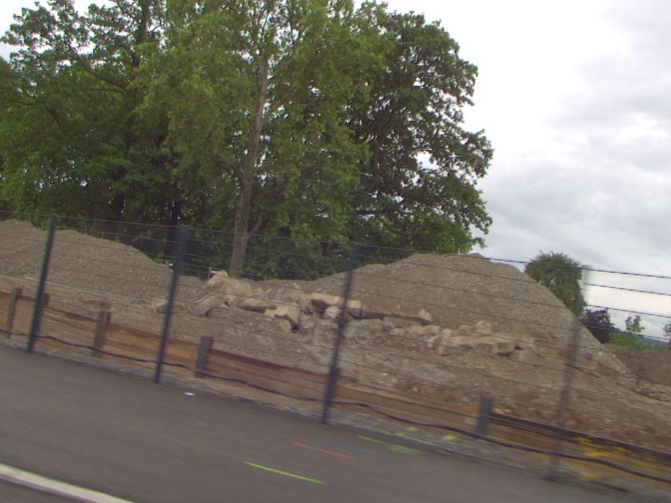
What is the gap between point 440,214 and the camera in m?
45.1

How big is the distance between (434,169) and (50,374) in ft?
127

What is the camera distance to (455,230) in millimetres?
42507

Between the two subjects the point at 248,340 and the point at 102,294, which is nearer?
the point at 248,340

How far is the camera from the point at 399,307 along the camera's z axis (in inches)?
919

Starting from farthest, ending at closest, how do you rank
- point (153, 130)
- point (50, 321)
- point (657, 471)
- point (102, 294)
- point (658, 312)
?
point (153, 130), point (102, 294), point (50, 321), point (657, 471), point (658, 312)

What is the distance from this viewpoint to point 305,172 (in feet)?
120

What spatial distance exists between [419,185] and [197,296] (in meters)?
26.3

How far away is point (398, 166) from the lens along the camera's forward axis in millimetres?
44862

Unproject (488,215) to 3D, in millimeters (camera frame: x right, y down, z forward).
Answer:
(10573, -2415, 45770)

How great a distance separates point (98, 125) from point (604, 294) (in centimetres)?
3925

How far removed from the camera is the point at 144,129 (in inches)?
1637

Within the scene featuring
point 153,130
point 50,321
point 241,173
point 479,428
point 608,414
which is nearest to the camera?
point 479,428

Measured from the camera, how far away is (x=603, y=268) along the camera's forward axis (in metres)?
6.43

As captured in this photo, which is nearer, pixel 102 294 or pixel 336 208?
pixel 102 294

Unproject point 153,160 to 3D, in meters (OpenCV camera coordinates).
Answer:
(-12.91, -6.23, 44.93)

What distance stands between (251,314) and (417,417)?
13363 millimetres

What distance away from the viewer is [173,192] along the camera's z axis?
39.7 meters

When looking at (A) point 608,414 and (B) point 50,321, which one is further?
(A) point 608,414

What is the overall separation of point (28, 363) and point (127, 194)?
3845 cm

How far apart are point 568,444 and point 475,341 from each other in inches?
468

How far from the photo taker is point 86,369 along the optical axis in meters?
8.54

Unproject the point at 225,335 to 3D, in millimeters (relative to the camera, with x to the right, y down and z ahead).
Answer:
(-3951, 2904, 22516)
